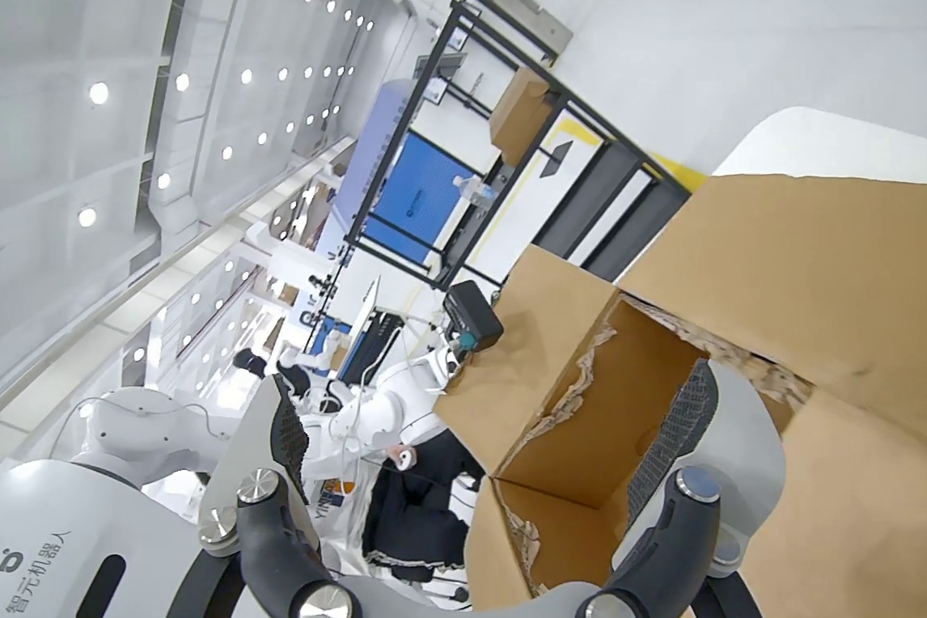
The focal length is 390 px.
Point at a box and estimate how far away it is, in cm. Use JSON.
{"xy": [521, 112], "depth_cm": 116.5}
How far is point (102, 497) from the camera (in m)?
0.412
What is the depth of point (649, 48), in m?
2.168
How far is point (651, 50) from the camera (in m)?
2.141
